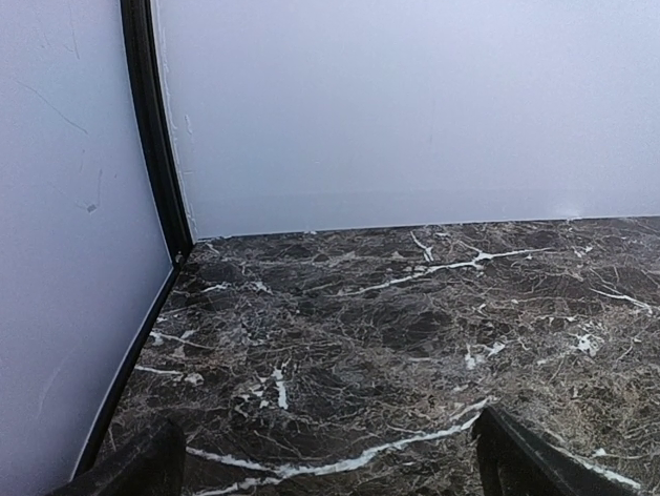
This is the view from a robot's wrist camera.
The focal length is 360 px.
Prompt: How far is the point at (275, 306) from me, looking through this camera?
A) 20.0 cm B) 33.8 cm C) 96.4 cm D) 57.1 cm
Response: B

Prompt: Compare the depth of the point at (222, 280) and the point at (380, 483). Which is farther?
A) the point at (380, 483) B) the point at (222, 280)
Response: B

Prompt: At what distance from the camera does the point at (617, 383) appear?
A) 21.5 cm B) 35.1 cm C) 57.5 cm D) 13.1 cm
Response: A

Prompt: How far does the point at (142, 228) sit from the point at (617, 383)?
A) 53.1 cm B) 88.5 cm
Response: A

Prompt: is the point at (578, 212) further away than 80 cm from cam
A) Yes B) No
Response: B

